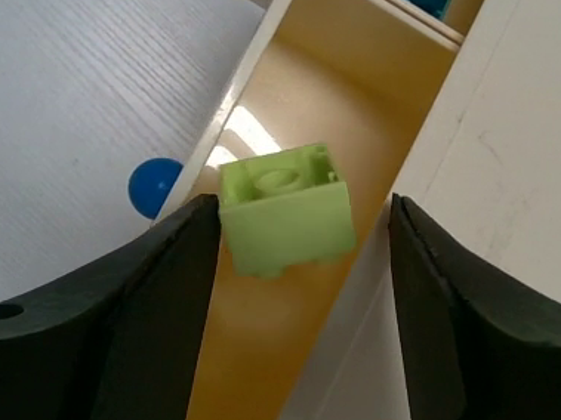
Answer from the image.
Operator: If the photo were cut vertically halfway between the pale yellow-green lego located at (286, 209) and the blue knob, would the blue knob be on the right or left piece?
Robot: left
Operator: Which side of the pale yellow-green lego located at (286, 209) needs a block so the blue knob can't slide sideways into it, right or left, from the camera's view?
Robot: left
